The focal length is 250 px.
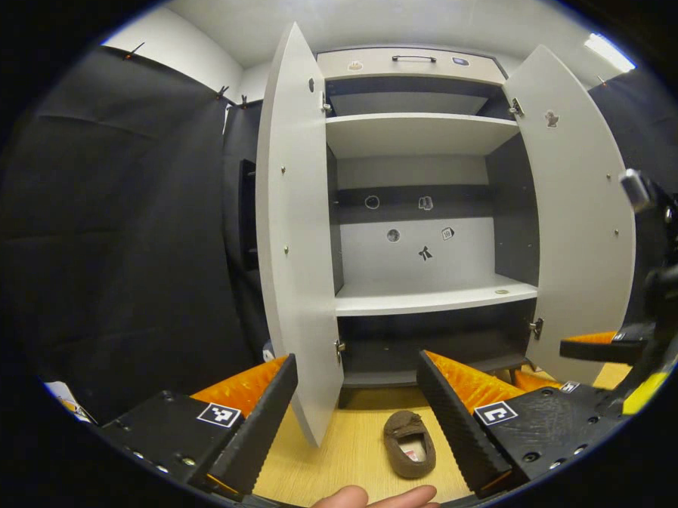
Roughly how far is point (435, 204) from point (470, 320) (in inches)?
17.31

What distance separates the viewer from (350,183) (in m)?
0.73

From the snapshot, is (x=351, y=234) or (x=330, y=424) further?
(x=351, y=234)

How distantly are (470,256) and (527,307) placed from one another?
11.53 inches

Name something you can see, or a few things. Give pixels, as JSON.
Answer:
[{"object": "ceiling", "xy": [394, 7]}]

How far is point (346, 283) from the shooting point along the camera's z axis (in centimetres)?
72.4

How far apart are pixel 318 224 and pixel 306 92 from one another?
0.27m

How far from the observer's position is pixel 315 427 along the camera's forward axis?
26.2 cm

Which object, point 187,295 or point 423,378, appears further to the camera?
point 187,295

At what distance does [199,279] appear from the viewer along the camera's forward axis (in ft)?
2.81

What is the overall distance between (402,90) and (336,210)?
0.47 m

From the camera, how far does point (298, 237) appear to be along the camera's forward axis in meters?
0.30

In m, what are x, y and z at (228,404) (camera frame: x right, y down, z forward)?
(-0.052, 0.077, 0.081)

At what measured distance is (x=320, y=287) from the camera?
377 millimetres

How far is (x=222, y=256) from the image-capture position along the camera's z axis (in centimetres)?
96.9

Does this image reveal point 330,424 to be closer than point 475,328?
Yes

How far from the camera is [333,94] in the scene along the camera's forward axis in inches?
22.69

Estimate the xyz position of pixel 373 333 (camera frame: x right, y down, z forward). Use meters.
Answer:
(0.102, 0.277, 0.699)
